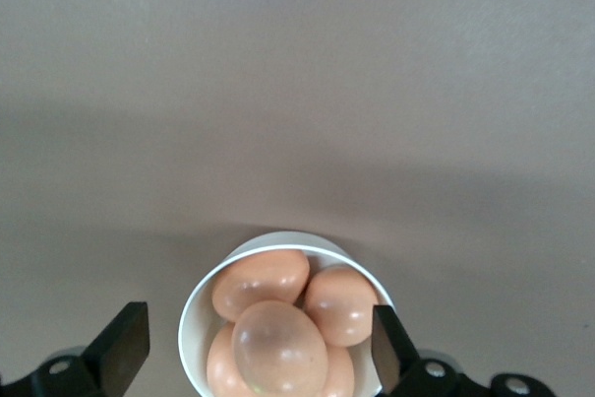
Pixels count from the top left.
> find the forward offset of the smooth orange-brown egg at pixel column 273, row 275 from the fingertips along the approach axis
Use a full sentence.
Ignoring sideways offset, the smooth orange-brown egg at pixel column 273, row 275 is ahead of the fingertips along the approach axis by 4.4cm.
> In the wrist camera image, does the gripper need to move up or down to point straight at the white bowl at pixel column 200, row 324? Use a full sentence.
Seen from the hand camera, aiming at the white bowl at pixel column 200, row 324 calls for a shift down.
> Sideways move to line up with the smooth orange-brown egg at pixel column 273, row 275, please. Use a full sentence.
The off-center distance of the smooth orange-brown egg at pixel column 273, row 275 from the gripper centerline is 0.3cm right.
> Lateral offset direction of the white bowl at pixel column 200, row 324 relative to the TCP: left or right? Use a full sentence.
The white bowl at pixel column 200, row 324 is positioned to the gripper's left.
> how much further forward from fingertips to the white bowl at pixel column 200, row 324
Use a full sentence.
The approach depth from the fingertips to the white bowl at pixel column 200, row 324 is about 5.5cm.
